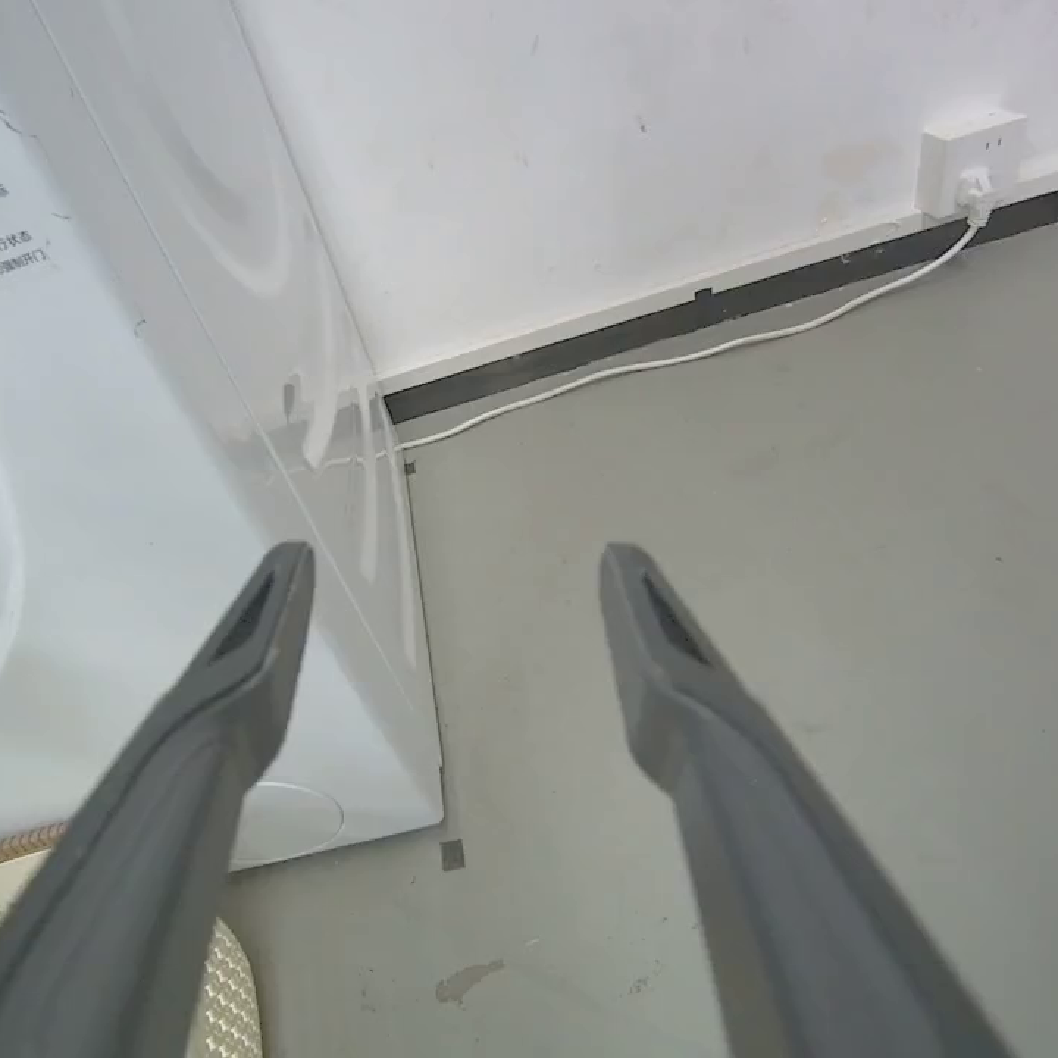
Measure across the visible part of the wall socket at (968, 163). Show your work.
True size ~ 11.2 cm
Endpoints: (919, 175), (1027, 149)
Apparent size = sqrt((1027 - 919)**2 + (175 - 149)**2) = 111 px
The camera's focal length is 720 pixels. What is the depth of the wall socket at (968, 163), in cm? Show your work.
Distance from the camera = focal length * true size / apparent size = 720 * 11.2 / 111 = 72.6 cm
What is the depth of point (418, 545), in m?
0.752
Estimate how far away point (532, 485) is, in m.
0.761
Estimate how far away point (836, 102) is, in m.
0.710
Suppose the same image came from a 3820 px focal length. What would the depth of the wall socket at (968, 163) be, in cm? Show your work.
Distance from the camera = focal length * true size / apparent size = 3820 * 11.2 / 111 = 385.4 cm
